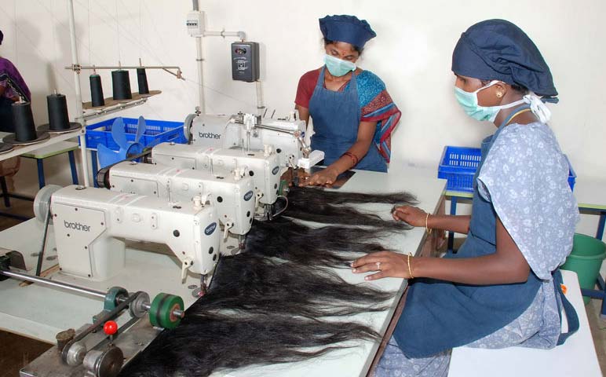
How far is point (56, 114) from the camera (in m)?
2.447
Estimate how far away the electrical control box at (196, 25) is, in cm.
457.4
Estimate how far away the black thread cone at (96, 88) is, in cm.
271.5
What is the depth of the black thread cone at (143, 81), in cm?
316.4
